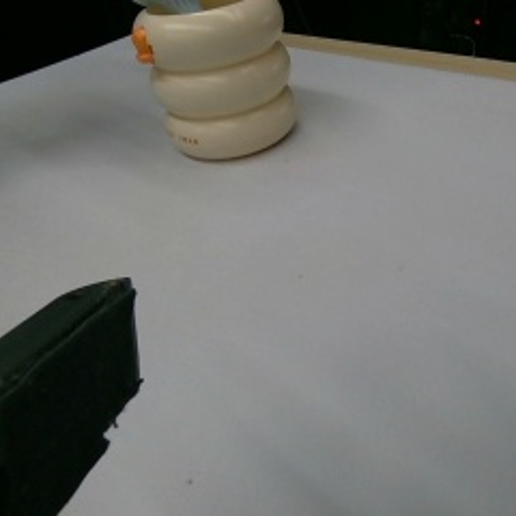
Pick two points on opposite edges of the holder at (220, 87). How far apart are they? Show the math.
Real size ≈ 9.5 cm
Edges: (152, 84), (289, 67)
Size in pixels = √((289 − 152)² + (84 − 67)²) = 138 px
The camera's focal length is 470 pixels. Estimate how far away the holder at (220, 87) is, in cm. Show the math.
Depth = focal length × real size / size in pixels = 470 × 9.5 / 138 = 32.4 cm
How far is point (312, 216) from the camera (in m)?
0.282
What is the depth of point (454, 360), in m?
0.193
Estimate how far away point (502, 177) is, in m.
0.287
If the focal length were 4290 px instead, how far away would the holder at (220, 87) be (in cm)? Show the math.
Depth = focal length × real size / size in pixels = 4290 × 9.5 / 138 = 295.3 cm
